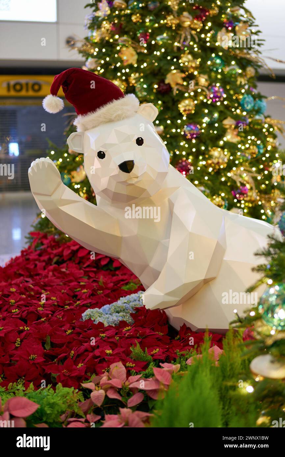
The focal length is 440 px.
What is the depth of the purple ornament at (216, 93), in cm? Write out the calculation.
Endpoints: (213, 84), (213, 102)
Actual size ≈ 16.4 cm
Apparent size = 102 − 84 = 18 px
Distance from the camera = focal length × actual size ÷ apparent size = 440 × 16.4 ÷ 18 = 400.9 cm
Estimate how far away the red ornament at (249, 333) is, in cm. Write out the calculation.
Endpoints: (248, 327), (248, 340)
Actual size ≈ 4.1 cm
Apparent size = 340 − 327 = 13 px
Distance from the camera = focal length × actual size ÷ apparent size = 440 × 4.1 ÷ 13 = 138.8 cm
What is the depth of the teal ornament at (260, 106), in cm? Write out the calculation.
Endpoints: (262, 99), (262, 114)
Actual size ≈ 14.7 cm
Apparent size = 114 − 99 = 15 px
Distance from the camera = focal length × actual size ÷ apparent size = 440 × 14.7 ÷ 15 = 431.2 cm
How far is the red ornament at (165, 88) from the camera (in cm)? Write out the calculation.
Endpoints: (157, 88), (171, 88)
Actual size ≈ 13.1 cm
Apparent size = 171 − 157 = 14 px
Distance from the camera = focal length × actual size ÷ apparent size = 440 × 13.1 ÷ 14 = 411.7 cm
